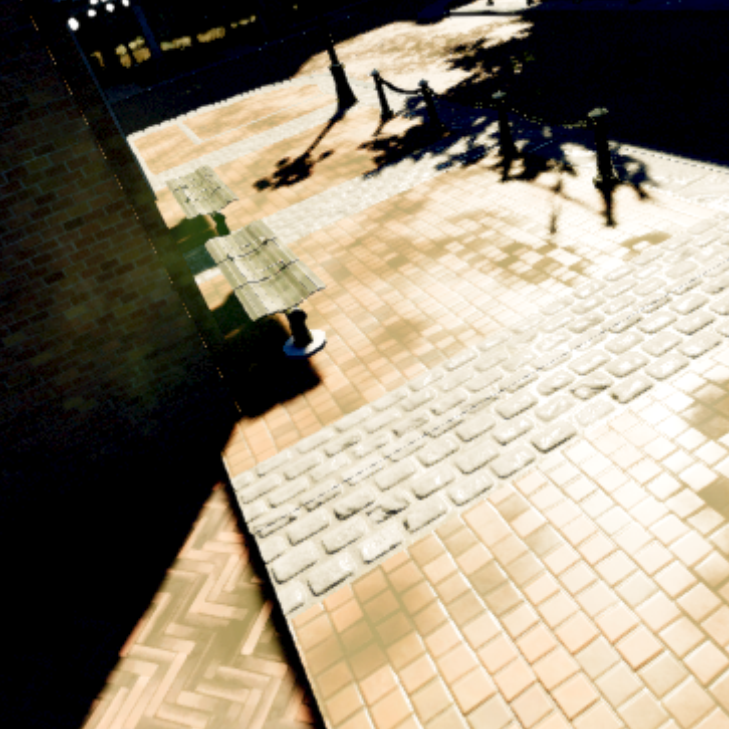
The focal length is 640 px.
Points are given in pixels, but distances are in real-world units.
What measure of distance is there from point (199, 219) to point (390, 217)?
3628 millimetres

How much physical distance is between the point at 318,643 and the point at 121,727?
1.21 metres

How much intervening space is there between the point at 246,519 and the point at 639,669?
105 inches

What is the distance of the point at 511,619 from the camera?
11.5ft

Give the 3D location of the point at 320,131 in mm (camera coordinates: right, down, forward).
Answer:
(-857, -4649, 12406)

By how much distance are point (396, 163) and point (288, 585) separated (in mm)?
7106

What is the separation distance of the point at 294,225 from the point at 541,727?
696cm

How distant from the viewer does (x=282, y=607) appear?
402 centimetres

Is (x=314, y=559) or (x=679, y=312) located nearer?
(x=314, y=559)

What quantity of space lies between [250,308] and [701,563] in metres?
4.12

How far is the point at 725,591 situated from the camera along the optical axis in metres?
3.25

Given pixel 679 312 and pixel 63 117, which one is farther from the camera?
pixel 679 312

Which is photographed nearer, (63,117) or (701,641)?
(701,641)

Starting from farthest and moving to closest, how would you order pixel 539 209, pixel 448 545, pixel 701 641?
1. pixel 539 209
2. pixel 448 545
3. pixel 701 641

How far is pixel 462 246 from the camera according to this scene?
22.7ft

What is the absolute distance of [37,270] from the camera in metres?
4.50

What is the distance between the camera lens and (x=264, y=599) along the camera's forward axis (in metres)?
4.29

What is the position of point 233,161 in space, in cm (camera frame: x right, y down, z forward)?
(-253, -401, 1242)

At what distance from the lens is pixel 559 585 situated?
3.58m

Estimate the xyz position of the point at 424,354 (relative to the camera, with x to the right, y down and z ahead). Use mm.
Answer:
(537, -110, 5592)

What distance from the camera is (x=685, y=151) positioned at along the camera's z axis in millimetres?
7401

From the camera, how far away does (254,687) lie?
3845 millimetres

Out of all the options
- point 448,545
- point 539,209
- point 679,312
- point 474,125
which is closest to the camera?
point 448,545
